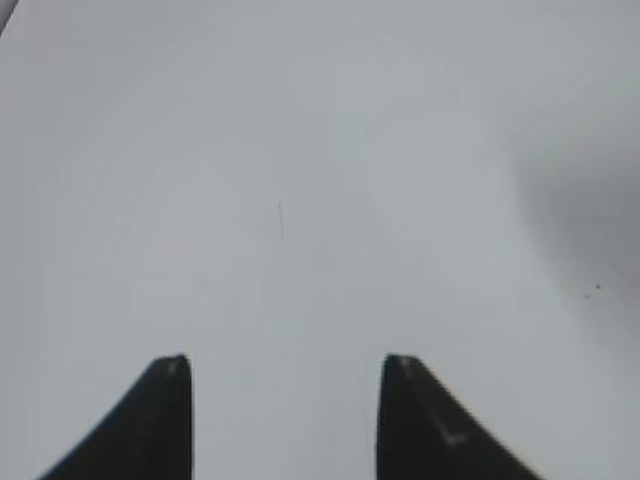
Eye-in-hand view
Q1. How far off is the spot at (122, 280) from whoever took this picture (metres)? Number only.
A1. 0.446

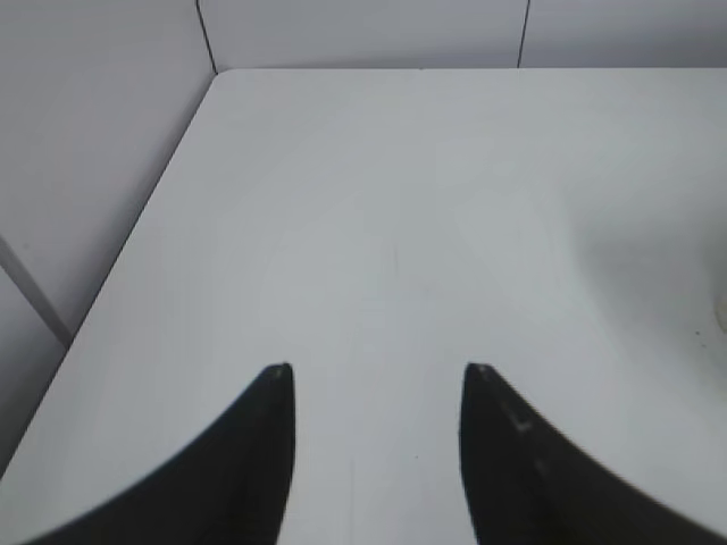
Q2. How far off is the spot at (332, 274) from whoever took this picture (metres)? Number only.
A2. 0.473

